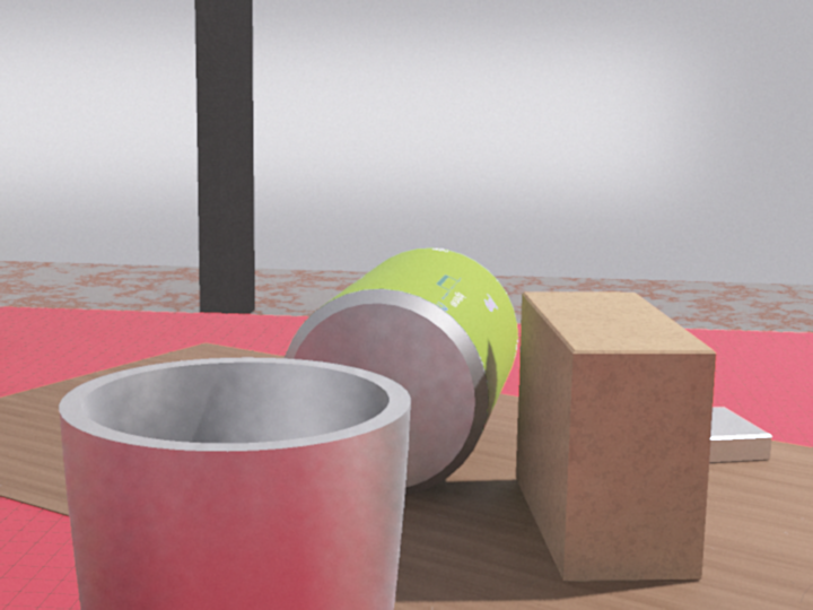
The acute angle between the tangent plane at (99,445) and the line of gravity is 2 deg.
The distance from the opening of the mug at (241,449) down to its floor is 0.069 m.
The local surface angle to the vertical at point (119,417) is 3 deg.
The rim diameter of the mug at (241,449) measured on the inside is 0.072 m.
